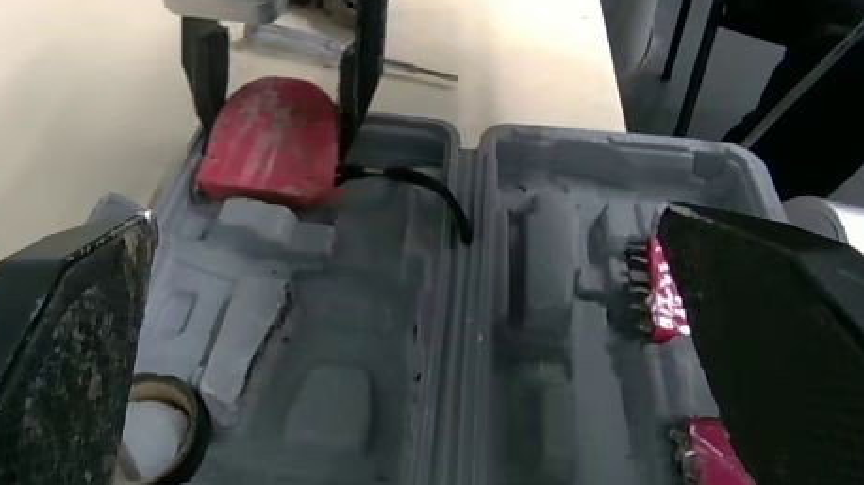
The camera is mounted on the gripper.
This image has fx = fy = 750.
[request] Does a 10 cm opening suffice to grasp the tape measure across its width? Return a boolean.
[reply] True
